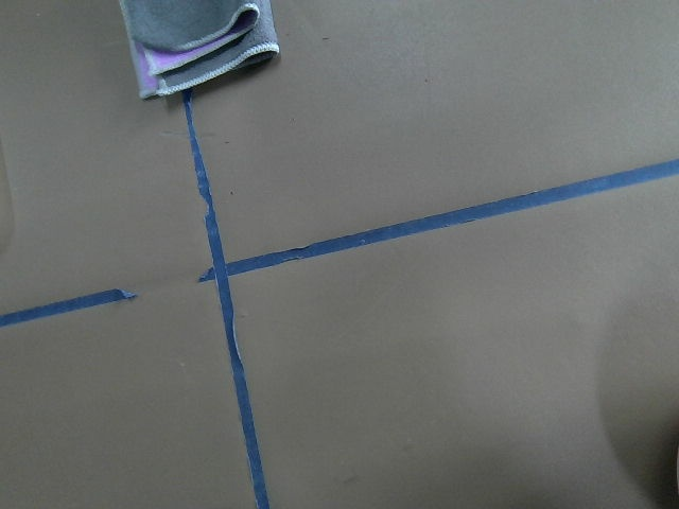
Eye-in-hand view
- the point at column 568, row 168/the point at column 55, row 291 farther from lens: The point at column 55, row 291.
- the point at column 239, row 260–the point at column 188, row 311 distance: 0.058m.
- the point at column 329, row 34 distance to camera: 0.373m.
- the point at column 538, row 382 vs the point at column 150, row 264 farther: The point at column 150, row 264.
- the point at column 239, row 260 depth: 0.380m.
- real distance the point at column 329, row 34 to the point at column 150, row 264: 0.228m.
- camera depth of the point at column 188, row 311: 0.386m.
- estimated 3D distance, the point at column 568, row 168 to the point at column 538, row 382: 0.149m.
